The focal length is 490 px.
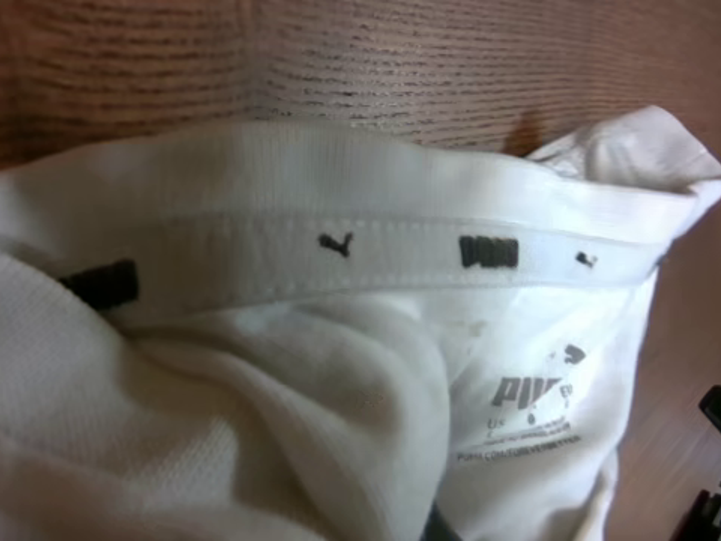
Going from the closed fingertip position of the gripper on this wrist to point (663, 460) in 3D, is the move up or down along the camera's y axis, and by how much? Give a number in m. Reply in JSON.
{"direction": "down", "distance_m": 0.110}

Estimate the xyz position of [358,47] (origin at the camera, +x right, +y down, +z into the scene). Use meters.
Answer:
(0.000, -0.046, 0.100)

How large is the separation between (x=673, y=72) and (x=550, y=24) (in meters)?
0.12

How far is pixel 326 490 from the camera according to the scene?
72 mm

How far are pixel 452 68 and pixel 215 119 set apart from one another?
6.6cm

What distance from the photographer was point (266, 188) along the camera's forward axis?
89 mm

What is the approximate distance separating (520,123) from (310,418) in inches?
4.35

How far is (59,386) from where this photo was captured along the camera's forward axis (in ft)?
0.22

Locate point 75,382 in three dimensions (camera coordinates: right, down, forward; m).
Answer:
(-0.041, 0.016, 0.068)

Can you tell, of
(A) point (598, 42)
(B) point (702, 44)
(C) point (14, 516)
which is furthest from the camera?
(B) point (702, 44)

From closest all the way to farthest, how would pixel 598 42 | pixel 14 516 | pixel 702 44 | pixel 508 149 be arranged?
pixel 14 516 < pixel 508 149 < pixel 598 42 < pixel 702 44

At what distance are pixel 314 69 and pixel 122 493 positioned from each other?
7.8 cm

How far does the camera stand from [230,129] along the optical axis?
8.3cm

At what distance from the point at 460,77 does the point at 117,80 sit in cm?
8.3

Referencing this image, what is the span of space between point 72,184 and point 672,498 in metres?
0.51

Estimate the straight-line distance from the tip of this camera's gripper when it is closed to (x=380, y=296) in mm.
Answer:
30

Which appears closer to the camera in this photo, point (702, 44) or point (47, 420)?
point (47, 420)

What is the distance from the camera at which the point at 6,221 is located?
6.5cm

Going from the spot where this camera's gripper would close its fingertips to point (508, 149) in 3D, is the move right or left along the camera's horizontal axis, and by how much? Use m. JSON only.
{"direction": "right", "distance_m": 0.046}

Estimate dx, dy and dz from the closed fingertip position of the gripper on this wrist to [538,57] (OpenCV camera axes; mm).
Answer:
(56, -98, 51)

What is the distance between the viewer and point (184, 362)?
0.260 feet

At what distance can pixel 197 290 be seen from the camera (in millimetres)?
83

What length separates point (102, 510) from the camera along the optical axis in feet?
0.21

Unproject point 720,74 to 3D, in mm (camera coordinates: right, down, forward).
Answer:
(202, -110, 275)

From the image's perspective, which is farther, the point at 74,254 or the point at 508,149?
the point at 508,149

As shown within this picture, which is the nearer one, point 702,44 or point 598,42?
point 598,42

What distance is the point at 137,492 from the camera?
0.219 ft
